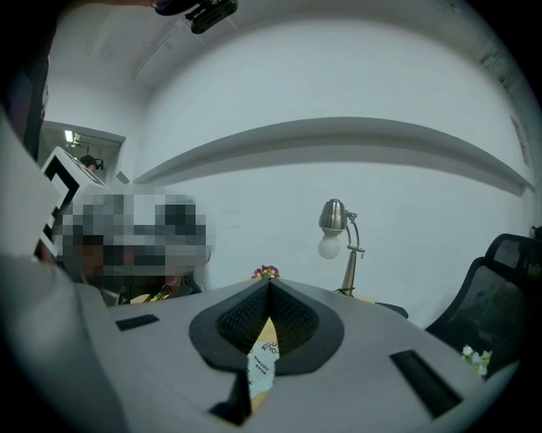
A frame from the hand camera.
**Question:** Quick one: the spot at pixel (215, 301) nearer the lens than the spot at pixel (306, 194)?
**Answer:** Yes

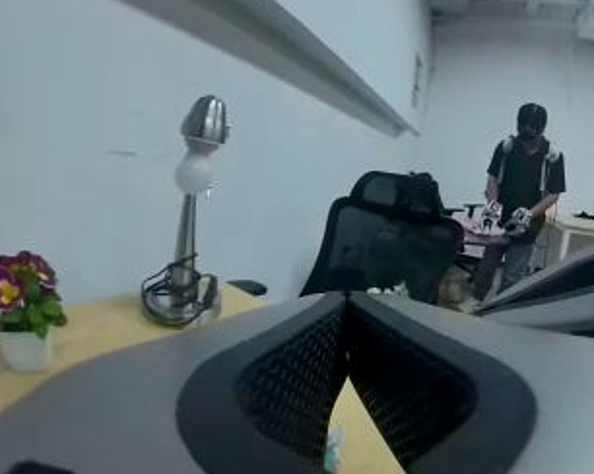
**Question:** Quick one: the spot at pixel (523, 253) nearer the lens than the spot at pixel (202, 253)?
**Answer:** No

